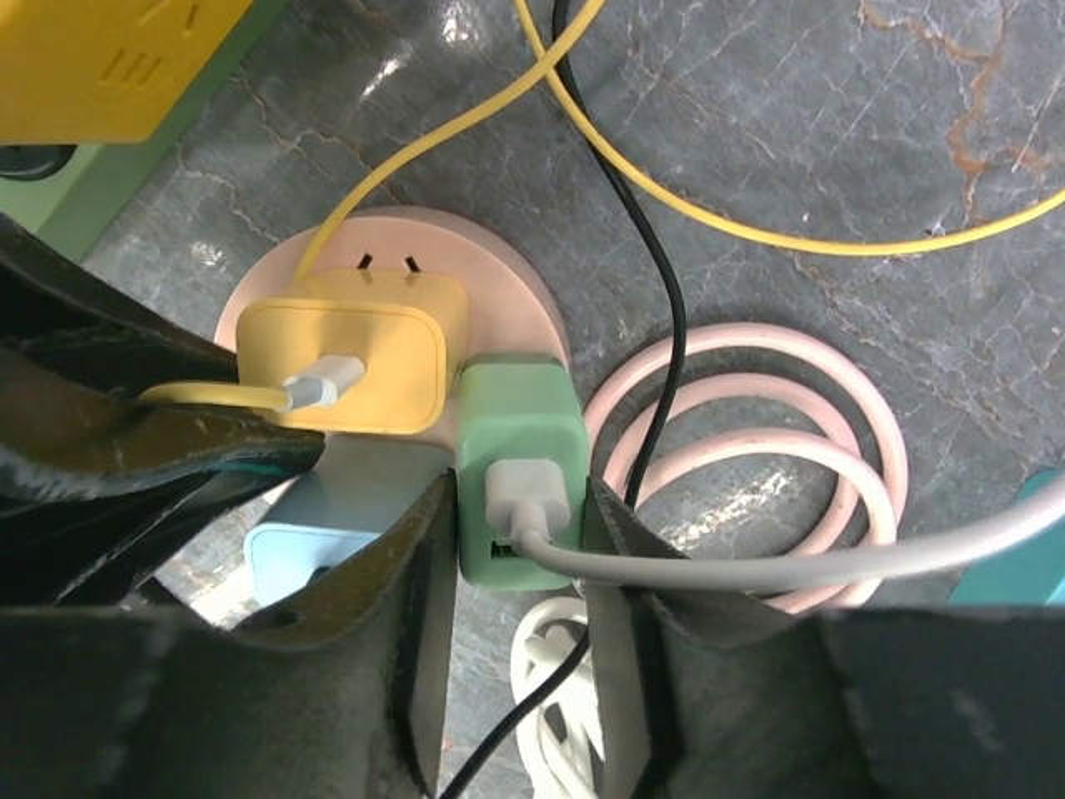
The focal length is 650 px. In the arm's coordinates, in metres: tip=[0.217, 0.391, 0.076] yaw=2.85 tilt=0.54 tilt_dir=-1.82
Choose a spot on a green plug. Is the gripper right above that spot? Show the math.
Green plug: pixel (520, 408)
Spot straight below the gripper: (521, 491)
Gap right in the picture ≈ 0.000 m
Gap up in the picture ≈ 0.024 m
Picture right, in the arm's axes = (cos(yaw), sin(yaw)) = (cos(2.85), sin(2.85)) = (-0.958, 0.287)
Picture up, in the arm's axes = (-sin(yaw), cos(yaw)) = (-0.287, -0.958)
Move = gap right × picture right + gap up × picture up = 0.000 × (-0.958, 0.287) + 0.024 × (-0.287, -0.958) = (-0.007, -0.023) m
Target = tip + move = (0.217, 0.391) + (-0.007, -0.023) = (0.210, 0.368) m
Length of the move = √((-0.007)² + (-0.023)²) = 0.024 m
Lined up (within 0.02 m)? 0.024 ≥ 0.02, so no
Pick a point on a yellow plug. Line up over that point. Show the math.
Yellow plug: pixel (401, 323)
Spot straight below the gripper: (521, 491)
Gap right in the picture ≈ -0.023 m
Gap up in the picture ≈ 0.041 m
Picture right, in the arm's axes = (cos(yaw), sin(yaw)) = (cos(2.85), sin(2.85)) = (-0.958, 0.287)
Picture up, in the arm's axes = (-sin(yaw), cos(yaw)) = (-0.287, -0.958)
Move = gap right × picture right + gap up × picture up = -0.023 × (-0.958, 0.287) + 0.041 × (-0.287, -0.958) = (0.010, -0.046) m
Target = tip + move = (0.217, 0.391) + (0.010, -0.046) = (0.227, 0.345) m
Length of the move = √(0.010² + (-0.046)²) = 0.047 m
Lined up before the move (within 0.02 m)? 0.047 ≥ 0.02, so no
